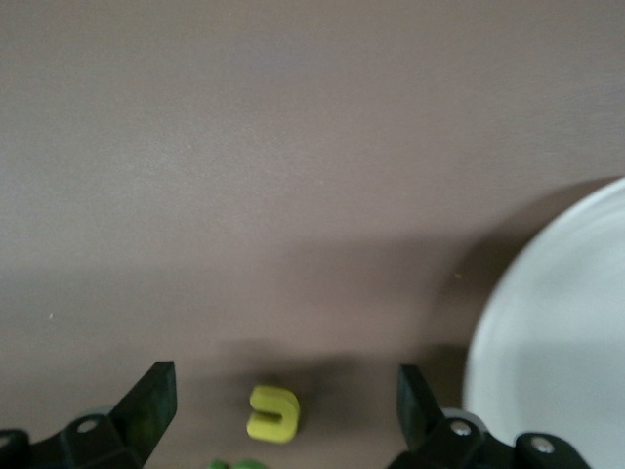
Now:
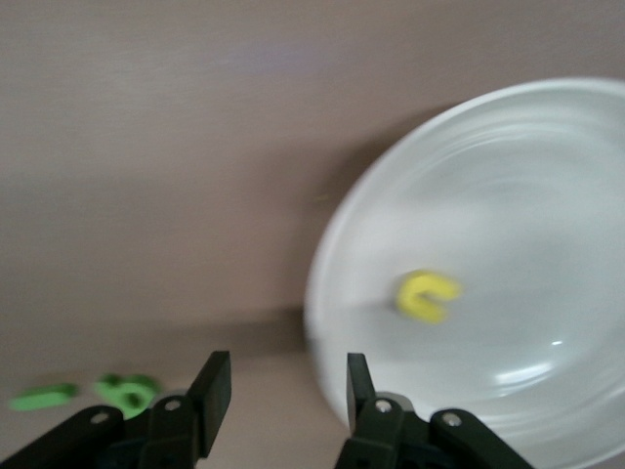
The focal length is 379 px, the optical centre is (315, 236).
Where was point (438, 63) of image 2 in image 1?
[581, 140]
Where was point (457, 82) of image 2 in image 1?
[602, 158]
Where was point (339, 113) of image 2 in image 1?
[480, 190]
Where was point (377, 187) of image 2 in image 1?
[534, 262]
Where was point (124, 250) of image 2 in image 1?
[251, 329]
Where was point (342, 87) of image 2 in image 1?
[483, 166]
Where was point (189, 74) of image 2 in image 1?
[333, 157]
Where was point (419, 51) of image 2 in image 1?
[560, 130]
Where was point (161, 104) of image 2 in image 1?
[303, 184]
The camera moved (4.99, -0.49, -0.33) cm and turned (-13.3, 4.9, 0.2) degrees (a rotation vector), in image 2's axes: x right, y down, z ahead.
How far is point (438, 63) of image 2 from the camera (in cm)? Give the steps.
Same point in image 1: (581, 140)
Lens distortion: small
Corrected for the turn = (581, 140) rotated by (13.3, -4.9, -0.2) degrees = (556, 46)
Shift in x = 556 − 438 = 118 px
Pixels from centre = 556 − 315 = 241 px
Depth = (focal length × move right − pixels from centre × move ahead) ÷ shift = (379 × 4.99 − 241 × (-0.33)) ÷ 118 = (1891.21 − (-79.53)) ÷ 118 = 1970.74 ÷ 118 = 16.7 cm
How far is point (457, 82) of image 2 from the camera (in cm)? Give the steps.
Same point in image 1: (602, 158)
Lens distortion: small
Corrected for the turn = (602, 158) rotated by (13.3, -4.9, -0.2) degrees = (573, 67)
Shift in x = 573 − 457 = 116 px
Pixels from centre = 573 − 315 = 258 px
Depth = (focal length × move right − pixels from centre × move ahead) ÷ shift = (379 × 4.99 − 258 × (-0.33)) ÷ 116 = (1891.21 − (-85.14)) ÷ 116 = 1976.35 ÷ 116 = 17.0 cm
